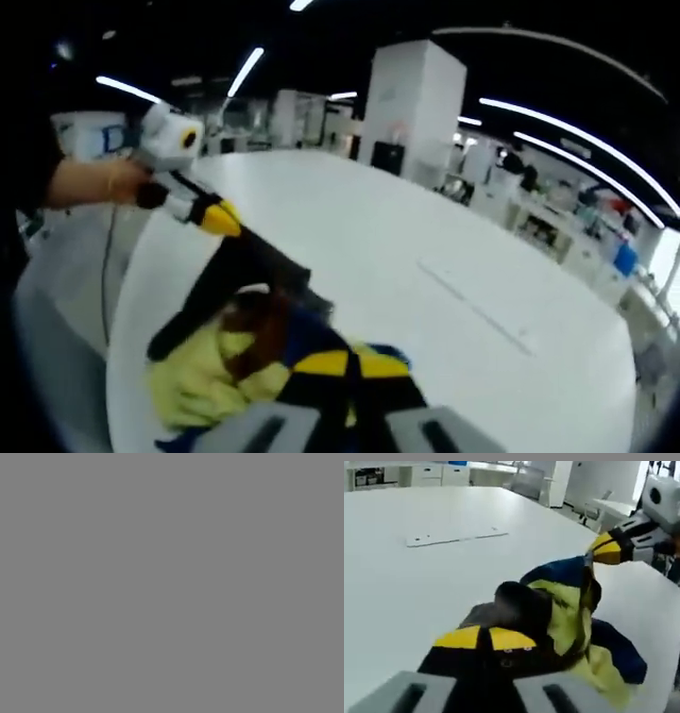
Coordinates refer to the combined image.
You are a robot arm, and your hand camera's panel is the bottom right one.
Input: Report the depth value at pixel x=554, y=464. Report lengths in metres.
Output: 3.603 metres
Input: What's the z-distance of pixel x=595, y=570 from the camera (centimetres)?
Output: 50.0 centimetres
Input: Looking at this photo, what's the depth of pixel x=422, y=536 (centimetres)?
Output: 42.8 centimetres
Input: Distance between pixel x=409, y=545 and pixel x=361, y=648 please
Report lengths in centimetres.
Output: 27.1 centimetres
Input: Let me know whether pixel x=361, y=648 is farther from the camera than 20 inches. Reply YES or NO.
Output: NO
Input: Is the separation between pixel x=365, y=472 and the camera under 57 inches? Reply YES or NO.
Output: NO
